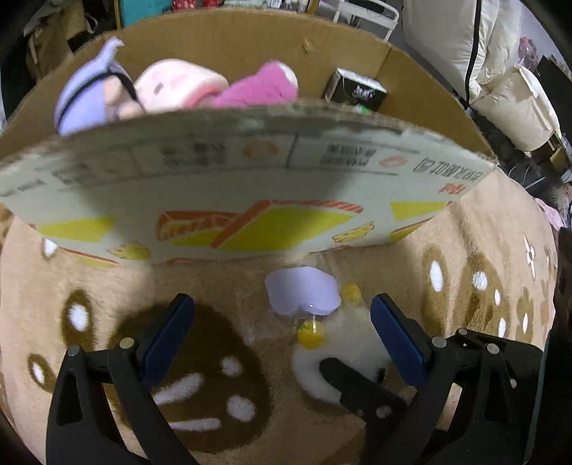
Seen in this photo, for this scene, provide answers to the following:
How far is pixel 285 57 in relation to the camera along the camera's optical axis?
134 mm

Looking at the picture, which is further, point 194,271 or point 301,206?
point 194,271

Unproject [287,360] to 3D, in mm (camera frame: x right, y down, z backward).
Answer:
(3, 77, -118)

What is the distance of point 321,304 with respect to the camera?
0.108 metres

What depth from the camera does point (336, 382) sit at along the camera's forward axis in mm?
95

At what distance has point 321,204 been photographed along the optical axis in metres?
0.081

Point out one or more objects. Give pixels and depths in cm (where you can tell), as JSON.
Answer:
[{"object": "printed cardboard box", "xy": [250, 186], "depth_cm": 6.4}, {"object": "purple plush", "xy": [86, 100]}, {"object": "small dark carton", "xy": [356, 89], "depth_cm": 14.7}, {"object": "small white fluffy toy", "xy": [308, 372], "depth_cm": 11.7}, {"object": "pale purple tag", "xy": [303, 293], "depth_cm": 10.9}]

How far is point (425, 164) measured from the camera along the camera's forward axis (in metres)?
0.062

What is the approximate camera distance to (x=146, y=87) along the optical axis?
92mm

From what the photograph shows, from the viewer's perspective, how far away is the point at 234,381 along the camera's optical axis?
0.108 meters

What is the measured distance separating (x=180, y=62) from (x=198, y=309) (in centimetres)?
16.1

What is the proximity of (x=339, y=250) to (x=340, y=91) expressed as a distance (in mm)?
131

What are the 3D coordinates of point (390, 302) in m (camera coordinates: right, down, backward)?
(0.053, 0.034, -0.095)

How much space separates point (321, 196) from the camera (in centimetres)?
7.6

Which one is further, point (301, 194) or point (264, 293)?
point (264, 293)

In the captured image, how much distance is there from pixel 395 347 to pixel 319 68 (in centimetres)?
20.1

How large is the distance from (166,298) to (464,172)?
17.1 cm

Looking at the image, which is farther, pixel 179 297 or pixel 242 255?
pixel 242 255
